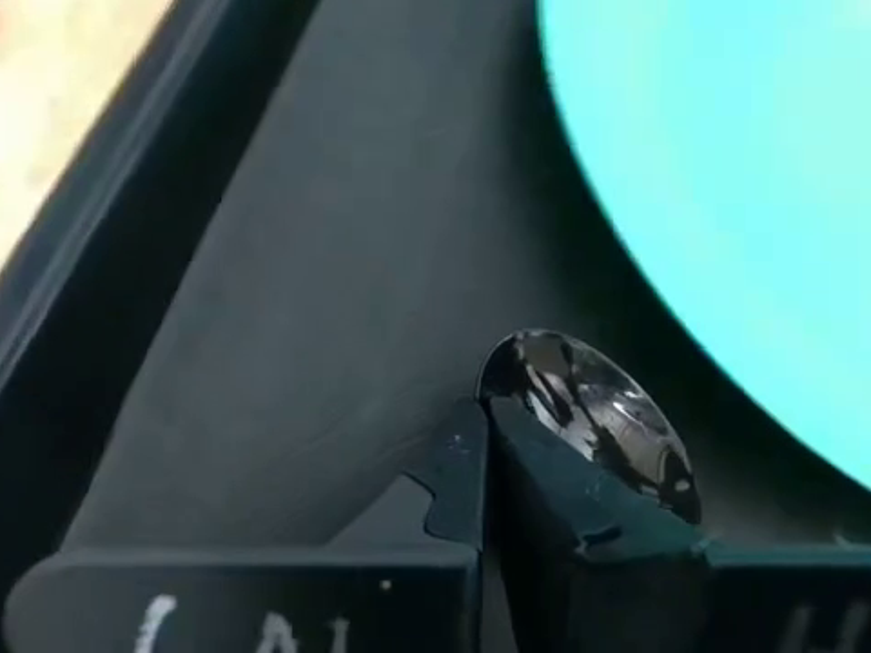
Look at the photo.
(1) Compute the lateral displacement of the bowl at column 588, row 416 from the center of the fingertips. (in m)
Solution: That's 0.023 m to the right.
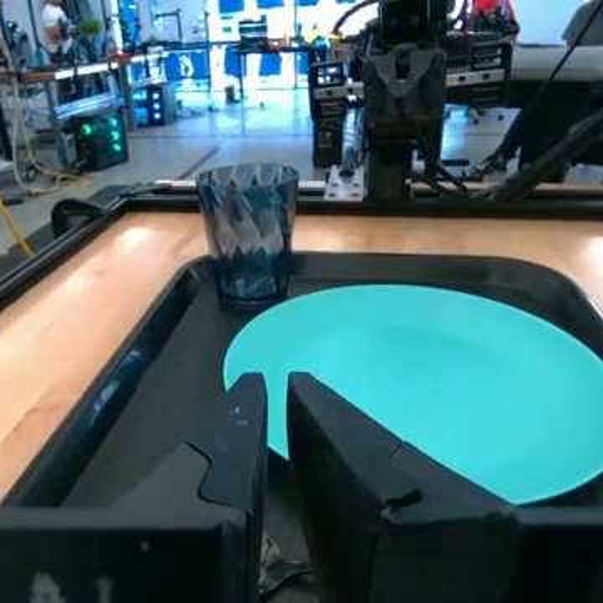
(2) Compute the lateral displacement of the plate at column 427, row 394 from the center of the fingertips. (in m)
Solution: That's 0.122 m to the right.
